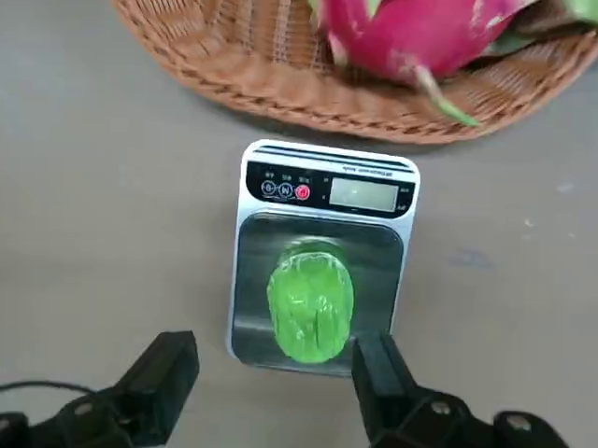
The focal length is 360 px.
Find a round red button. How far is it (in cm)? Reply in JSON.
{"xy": [302, 192], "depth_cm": 30.1}
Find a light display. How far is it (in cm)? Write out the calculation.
Pixel: (363, 194)
Endpoints: (331, 190), (396, 199)
Size in the image = sqrt((396 - 331)**2 + (199 - 190)**2) = 66 px
Physical size ~ 5.4 cm
Distance = focal length * physical size / size in the image = 360 * 5.4 / 66 = 29.5 cm
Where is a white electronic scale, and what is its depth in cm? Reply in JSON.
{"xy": [233, 309], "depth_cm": 32.1}
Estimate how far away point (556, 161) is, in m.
0.308
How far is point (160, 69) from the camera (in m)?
0.305
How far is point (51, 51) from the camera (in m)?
0.306
